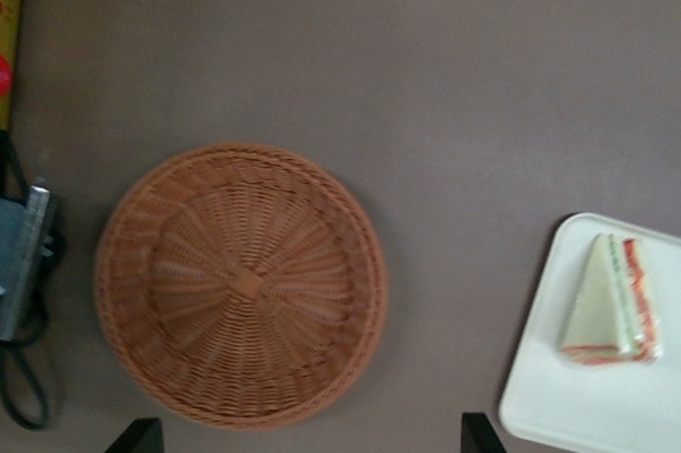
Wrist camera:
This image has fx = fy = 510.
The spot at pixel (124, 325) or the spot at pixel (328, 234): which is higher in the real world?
It's the spot at pixel (124, 325).
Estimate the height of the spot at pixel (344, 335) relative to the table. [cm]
It's 2.7 centimetres up.
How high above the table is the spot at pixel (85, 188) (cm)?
Its height is 0.0 centimetres.
